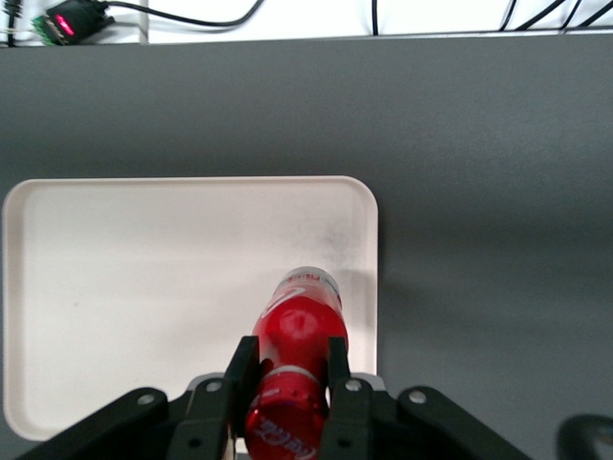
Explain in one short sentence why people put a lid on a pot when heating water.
A lid keeps the heat in so the water boils faster.

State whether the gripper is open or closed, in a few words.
Closed around an object.

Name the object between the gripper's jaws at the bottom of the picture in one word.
Bottle

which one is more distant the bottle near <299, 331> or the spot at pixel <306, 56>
the spot at pixel <306, 56>

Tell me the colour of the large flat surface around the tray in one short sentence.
The surface is dark grey.

